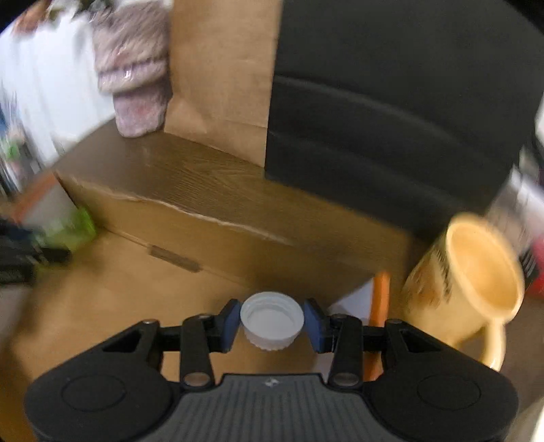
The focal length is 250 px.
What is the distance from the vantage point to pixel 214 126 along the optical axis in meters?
0.315

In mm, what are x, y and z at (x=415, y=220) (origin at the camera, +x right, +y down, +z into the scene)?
(159, -28, 250)

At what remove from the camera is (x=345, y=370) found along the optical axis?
0.201ft

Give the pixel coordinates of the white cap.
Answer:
(272, 320)

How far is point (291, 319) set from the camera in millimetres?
133

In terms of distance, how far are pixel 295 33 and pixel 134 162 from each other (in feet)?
0.828

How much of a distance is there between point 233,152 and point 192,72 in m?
0.140

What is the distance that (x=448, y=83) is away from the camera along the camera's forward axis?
13.9 centimetres

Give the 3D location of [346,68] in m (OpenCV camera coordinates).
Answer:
(0.065, -0.157, 0.178)

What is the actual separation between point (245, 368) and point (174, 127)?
35.6 centimetres

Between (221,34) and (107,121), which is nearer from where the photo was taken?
(221,34)

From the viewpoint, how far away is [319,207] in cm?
25.9

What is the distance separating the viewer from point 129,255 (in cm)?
20.0

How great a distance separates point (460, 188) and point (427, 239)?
2.99 inches

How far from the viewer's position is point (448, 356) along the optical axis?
5.7 centimetres

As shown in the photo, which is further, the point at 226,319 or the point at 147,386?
the point at 226,319

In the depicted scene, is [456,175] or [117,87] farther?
[117,87]

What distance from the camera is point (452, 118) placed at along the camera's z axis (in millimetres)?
159
